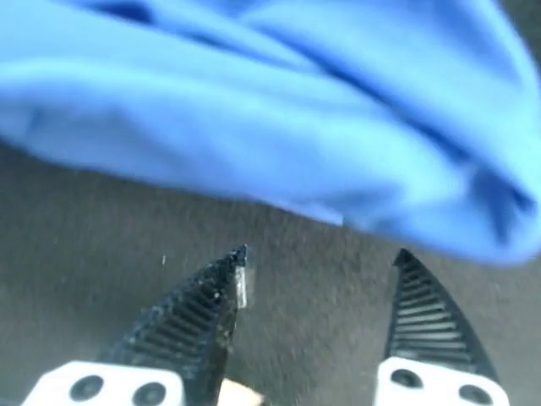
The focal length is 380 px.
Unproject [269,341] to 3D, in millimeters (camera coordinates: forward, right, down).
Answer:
(184, -6, 66)

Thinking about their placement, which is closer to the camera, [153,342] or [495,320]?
[153,342]

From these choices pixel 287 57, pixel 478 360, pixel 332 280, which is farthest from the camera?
pixel 332 280

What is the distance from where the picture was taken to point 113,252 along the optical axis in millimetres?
165

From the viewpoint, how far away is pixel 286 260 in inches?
6.45

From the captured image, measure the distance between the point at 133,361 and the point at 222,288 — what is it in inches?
1.37

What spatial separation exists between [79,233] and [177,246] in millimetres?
41

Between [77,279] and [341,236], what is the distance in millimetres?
119

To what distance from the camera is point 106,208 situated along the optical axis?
0.16 metres

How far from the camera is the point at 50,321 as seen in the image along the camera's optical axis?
18.3 centimetres

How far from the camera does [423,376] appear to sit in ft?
0.25

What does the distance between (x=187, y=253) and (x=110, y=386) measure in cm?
9.4

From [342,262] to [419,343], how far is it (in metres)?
0.08

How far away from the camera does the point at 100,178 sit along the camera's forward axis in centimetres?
15.1

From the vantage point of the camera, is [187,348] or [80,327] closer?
[187,348]

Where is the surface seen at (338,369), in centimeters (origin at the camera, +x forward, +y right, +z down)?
(19.0, 2.8, 8.2)

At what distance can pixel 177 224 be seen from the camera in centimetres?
15.8

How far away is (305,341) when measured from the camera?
0.18 meters

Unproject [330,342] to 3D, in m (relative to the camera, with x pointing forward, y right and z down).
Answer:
(0.183, 0.024, 0.067)

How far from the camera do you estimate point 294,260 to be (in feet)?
0.54

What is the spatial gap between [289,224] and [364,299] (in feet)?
0.17

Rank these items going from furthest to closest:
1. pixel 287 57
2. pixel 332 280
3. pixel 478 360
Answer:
1. pixel 332 280
2. pixel 287 57
3. pixel 478 360
